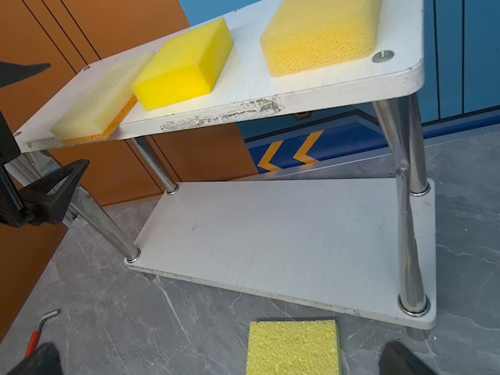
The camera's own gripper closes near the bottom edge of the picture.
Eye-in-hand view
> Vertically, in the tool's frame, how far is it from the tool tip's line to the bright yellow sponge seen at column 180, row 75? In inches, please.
up 1.5
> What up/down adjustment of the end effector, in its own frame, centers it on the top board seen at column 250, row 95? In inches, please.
up 1.3
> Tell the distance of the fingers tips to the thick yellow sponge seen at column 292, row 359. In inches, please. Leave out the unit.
15.2
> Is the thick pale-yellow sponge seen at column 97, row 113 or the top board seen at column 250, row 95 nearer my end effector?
top board
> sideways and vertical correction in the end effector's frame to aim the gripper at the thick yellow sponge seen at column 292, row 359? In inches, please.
right 3.7, down 12.0
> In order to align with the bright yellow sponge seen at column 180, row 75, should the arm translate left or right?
left
